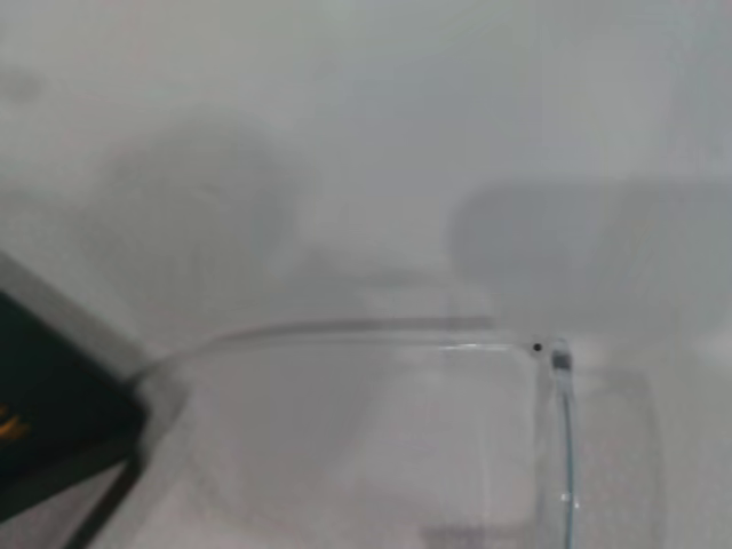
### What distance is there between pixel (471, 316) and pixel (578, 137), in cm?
7.3 centimetres

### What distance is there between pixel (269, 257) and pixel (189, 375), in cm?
4.7 centimetres

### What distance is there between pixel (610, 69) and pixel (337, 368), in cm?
14.3 centimetres

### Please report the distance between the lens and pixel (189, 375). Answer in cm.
23.0 centimetres

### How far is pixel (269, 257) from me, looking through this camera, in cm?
23.5 centimetres

